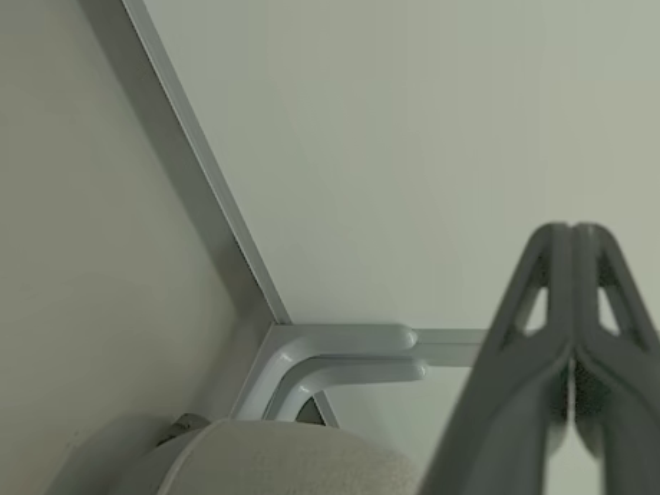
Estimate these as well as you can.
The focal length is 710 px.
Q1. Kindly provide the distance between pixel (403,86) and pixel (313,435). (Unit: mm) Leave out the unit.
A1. 333

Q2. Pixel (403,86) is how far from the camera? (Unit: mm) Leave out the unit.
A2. 649

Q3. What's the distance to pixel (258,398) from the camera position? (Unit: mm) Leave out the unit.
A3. 907

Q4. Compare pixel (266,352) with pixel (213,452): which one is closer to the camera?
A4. pixel (213,452)

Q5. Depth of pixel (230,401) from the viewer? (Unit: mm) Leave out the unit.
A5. 971

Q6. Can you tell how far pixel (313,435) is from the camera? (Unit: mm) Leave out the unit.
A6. 691

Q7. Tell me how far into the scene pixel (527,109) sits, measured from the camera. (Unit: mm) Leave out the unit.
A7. 622

